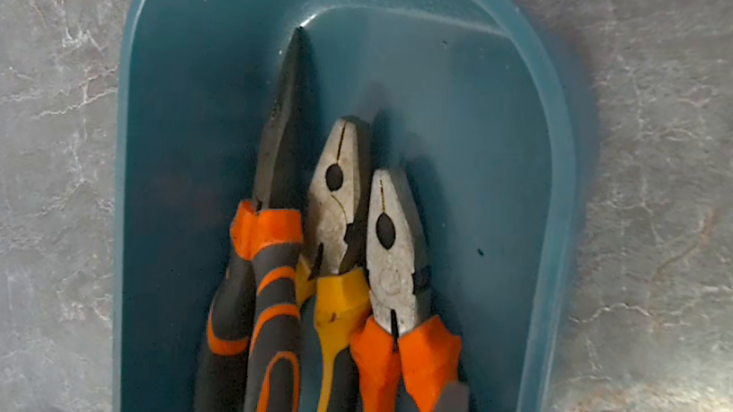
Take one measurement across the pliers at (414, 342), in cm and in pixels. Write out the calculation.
Actual size ≈ 4.3 cm
Opposite edges: (351, 349), (458, 338)
Apparent size = √((458 − 351)² + (349 − 338)²) = 108 px
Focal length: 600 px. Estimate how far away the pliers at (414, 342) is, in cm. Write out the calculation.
Depth = focal length × actual size ÷ apparent size = 600 × 4.3 ÷ 108 = 23.9 cm
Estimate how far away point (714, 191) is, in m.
0.18
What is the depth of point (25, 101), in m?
0.36
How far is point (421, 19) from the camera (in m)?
0.22
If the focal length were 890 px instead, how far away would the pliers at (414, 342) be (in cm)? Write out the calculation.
Depth = focal length × actual size ÷ apparent size = 890 × 4.3 ÷ 108 = 35.4 cm
